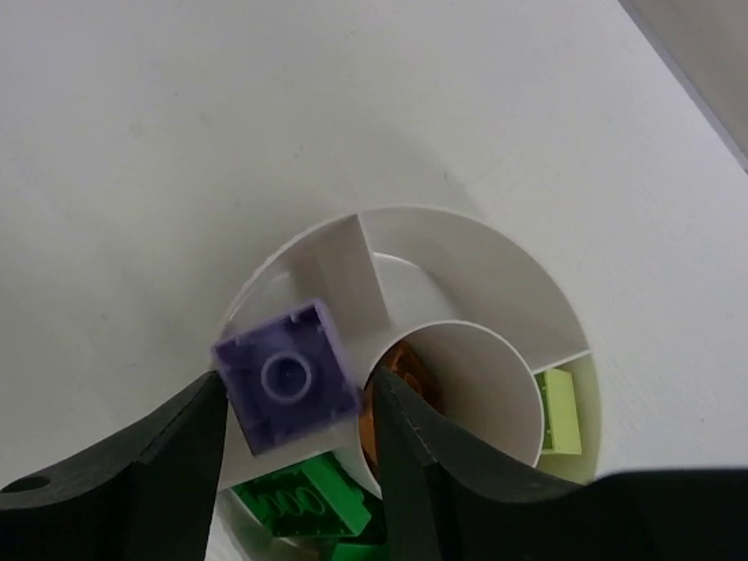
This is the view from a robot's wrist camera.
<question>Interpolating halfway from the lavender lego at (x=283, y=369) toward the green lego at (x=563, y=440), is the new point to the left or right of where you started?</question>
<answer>right</answer>
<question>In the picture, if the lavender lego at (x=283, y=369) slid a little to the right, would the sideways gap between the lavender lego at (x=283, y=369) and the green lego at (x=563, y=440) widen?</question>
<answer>no</answer>
